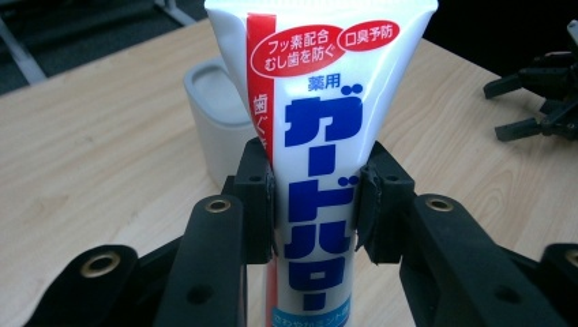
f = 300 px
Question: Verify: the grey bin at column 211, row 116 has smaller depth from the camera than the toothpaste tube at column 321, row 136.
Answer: no

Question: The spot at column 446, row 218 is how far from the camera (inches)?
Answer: About 2.7 inches.

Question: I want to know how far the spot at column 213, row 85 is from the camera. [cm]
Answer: 22.4 centimeters or so.

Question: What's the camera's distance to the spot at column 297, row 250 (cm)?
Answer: 9.8 centimeters from the camera.

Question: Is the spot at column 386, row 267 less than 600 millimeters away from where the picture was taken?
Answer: yes

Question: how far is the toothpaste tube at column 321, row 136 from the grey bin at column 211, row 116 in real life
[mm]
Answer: 136 millimeters

